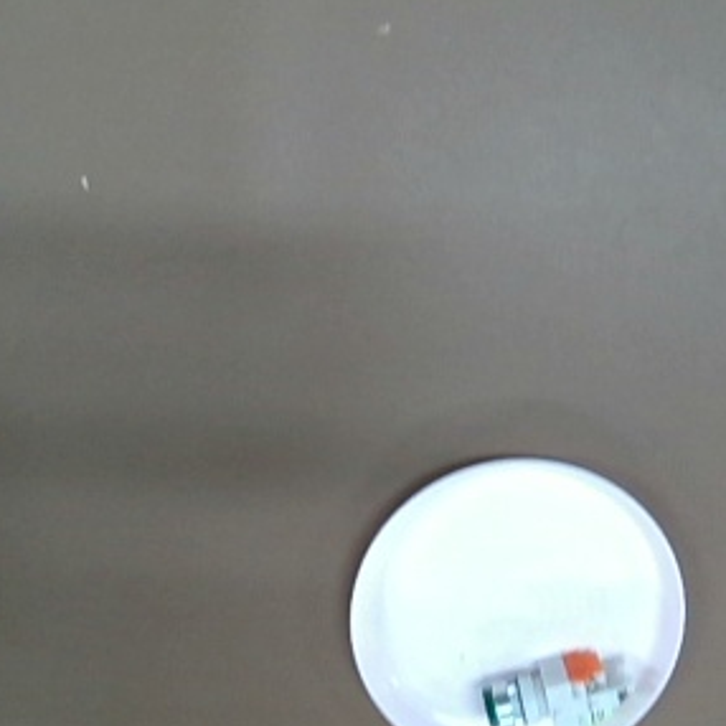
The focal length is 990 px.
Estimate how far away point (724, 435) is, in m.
0.54
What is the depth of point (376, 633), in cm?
54.7
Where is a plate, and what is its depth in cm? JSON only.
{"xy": [516, 564], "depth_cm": 54.8}
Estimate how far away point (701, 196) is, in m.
0.51
